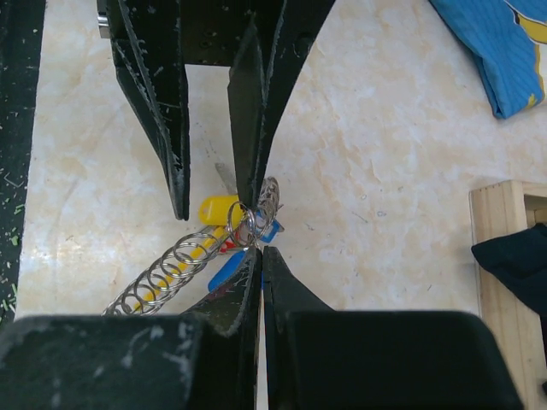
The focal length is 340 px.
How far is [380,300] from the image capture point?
0.32 m

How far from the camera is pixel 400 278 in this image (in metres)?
0.33

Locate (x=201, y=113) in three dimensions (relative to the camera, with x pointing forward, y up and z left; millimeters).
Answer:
(302, 86, 65)

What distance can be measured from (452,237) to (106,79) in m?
0.37

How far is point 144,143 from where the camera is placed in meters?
0.28

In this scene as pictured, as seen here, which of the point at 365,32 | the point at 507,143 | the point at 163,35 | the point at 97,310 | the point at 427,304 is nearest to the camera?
the point at 163,35

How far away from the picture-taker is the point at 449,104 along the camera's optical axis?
1.308ft

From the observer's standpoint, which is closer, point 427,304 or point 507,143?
point 427,304

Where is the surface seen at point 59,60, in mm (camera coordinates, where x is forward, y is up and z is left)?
(275, 122, 177)

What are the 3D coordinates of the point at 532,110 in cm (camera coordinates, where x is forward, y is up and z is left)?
(44.3, 13.0, -34.8)

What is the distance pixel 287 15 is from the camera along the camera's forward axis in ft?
0.37

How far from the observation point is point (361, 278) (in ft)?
1.05

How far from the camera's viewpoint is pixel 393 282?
329mm

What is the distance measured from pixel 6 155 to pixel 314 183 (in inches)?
10.22

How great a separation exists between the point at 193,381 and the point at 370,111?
1.200 feet

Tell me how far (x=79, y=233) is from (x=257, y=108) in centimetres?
19.5

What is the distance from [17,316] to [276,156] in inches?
9.31

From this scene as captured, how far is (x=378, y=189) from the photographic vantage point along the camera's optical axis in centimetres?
34.5

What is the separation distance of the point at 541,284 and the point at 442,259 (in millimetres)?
84

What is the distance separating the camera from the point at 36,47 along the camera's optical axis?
28.5 cm

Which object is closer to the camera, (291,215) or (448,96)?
(291,215)

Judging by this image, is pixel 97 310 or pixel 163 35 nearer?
pixel 163 35

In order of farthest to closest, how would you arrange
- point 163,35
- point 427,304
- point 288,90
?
point 427,304
point 288,90
point 163,35
